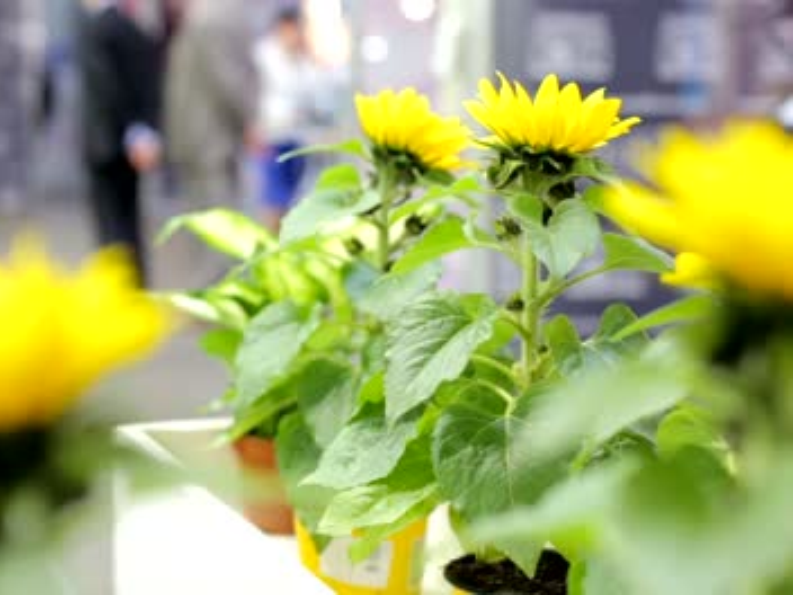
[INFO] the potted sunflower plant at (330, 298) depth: 162.5 centimetres.
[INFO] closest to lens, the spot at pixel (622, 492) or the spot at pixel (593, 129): The spot at pixel (622, 492).
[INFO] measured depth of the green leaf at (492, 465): 115.4 centimetres.
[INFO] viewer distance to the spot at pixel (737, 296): 74.7 centimetres.
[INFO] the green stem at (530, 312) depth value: 128.0 centimetres.
